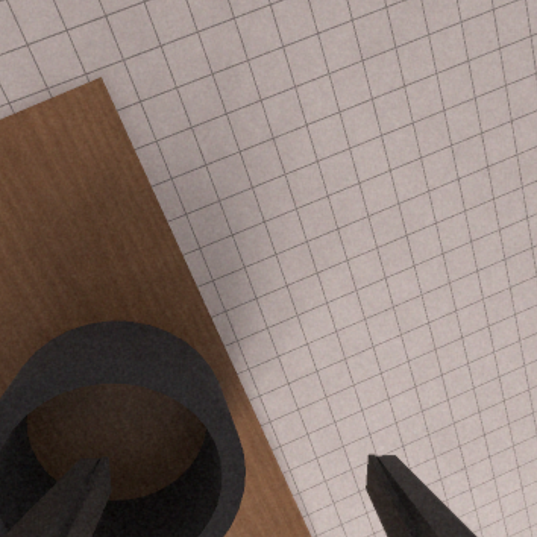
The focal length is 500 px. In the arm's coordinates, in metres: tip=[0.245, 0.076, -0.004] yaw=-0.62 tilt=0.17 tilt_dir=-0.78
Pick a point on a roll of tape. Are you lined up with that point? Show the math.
Roll of tape: pixel (126, 527)
Going straight down, the gripper lands at: (221, 418)
Offset right in the picture ≈ -0.037 m
Offset up in the picture ≈ -0.060 m
Picture right, in the arm's axes = (cos(yaw), sin(yaw)) = (cos(-0.62), sin(-0.62)) = (0.814, -0.581)
Picture up, in the arm's axes = (-sin(yaw), cos(yaw)) = (0.581, 0.814)
Move = offset right × picture right + offset up × picture up = -0.037 × (0.814, -0.581) + (-0.060) × (0.581, 0.814) = (-0.065, -0.027) m
Target = tip + move = (0.245, 0.076) + (-0.065, -0.027) = (0.180, 0.049) m
Distance to move = √((-0.065)² + (-0.027)²) = 0.070 m
Lined up (within 0.02 m)? 0.070 ≥ 0.02, so no
